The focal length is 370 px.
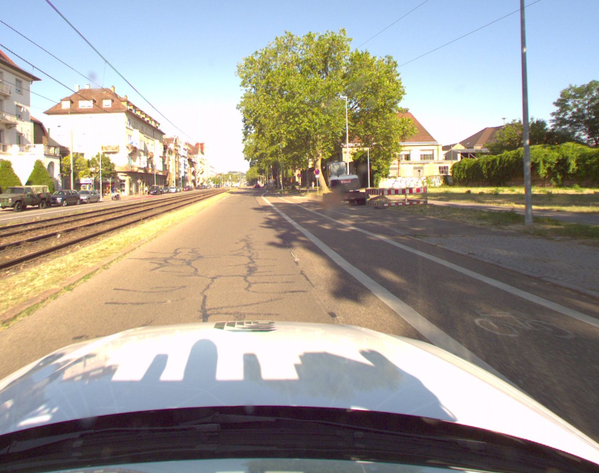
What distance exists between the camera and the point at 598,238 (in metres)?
10.2

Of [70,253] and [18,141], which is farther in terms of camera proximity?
[18,141]

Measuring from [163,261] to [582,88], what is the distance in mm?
58685

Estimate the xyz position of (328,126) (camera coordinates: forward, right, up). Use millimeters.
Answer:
(34631, 2555, 10242)

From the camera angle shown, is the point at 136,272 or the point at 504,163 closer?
the point at 136,272

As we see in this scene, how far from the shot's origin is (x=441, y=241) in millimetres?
10776

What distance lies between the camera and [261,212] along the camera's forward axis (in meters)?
20.2

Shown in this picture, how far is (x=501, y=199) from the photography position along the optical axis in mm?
22785

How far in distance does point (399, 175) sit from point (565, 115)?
69.0 ft

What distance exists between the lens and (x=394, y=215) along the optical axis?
1685 centimetres

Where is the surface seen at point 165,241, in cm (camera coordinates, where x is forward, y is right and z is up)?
(947, -357, -15)

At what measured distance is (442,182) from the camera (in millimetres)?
58197

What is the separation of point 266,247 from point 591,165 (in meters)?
44.9

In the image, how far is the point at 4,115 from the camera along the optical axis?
36691 mm

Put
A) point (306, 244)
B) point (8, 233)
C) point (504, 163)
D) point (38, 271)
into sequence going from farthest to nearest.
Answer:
point (504, 163), point (8, 233), point (306, 244), point (38, 271)

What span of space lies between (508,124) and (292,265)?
6181 centimetres

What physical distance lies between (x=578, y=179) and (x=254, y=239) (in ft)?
148

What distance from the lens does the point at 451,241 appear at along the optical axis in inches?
423

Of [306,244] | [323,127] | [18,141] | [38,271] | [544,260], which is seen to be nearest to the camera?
[38,271]

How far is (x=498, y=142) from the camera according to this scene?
5959 centimetres

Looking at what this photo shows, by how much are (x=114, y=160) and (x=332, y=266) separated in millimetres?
66603

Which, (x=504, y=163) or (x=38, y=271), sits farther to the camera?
(x=504, y=163)

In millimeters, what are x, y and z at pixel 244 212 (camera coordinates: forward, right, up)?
(20384, -3164, 1338)
